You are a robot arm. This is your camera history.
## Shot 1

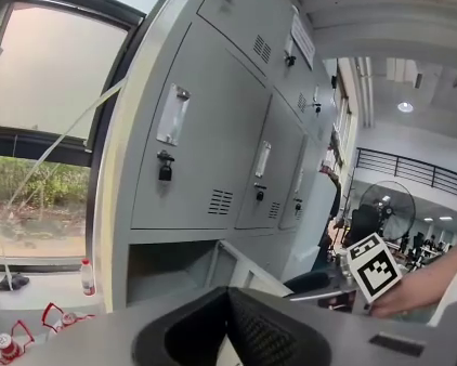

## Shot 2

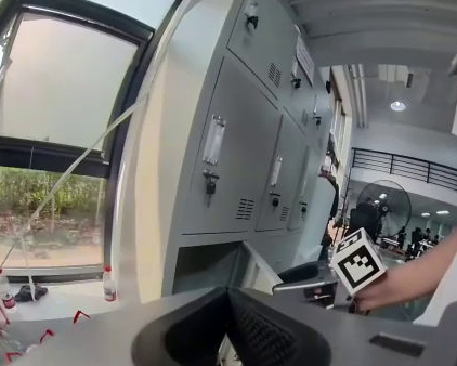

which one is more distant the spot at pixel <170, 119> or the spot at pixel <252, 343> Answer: It would be the spot at pixel <170, 119>.
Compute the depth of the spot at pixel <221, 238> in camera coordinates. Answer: It's roughly 16.8 inches from the lens.
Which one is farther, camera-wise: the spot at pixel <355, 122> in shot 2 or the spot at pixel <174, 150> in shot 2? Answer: The spot at pixel <355, 122> in shot 2, by depth.
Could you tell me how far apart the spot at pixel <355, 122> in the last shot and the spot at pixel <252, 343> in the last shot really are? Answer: I'd say 278.3 inches.
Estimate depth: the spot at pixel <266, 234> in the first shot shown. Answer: Somewhere near 24.0 inches.
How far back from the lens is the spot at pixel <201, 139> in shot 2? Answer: The camera is 13.4 inches from the spot at pixel <201, 139> in shot 2.
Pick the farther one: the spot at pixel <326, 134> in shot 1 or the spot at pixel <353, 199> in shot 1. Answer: The spot at pixel <353, 199> in shot 1, it's more distant.
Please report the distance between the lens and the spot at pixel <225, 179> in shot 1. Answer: Roughly 15.9 inches from the viewpoint.
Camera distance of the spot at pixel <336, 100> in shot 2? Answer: Roughly 172.9 inches.
